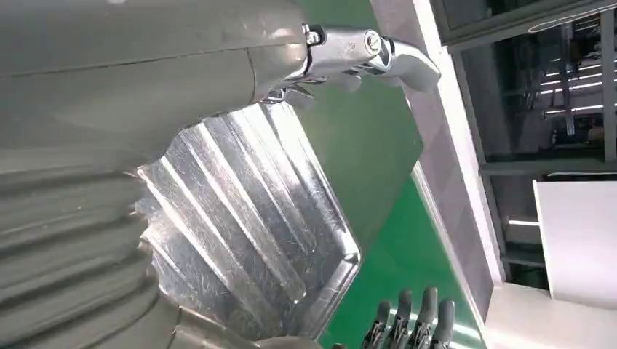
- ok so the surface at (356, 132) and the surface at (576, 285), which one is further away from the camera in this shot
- the surface at (576, 285)
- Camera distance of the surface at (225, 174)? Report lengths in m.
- 0.27 metres
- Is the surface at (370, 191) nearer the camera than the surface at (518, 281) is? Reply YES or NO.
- YES
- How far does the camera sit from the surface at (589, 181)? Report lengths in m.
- 1.81 metres
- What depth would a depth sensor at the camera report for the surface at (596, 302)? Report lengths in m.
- 2.04 metres
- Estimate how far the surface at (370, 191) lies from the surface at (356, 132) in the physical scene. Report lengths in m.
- 0.10 metres
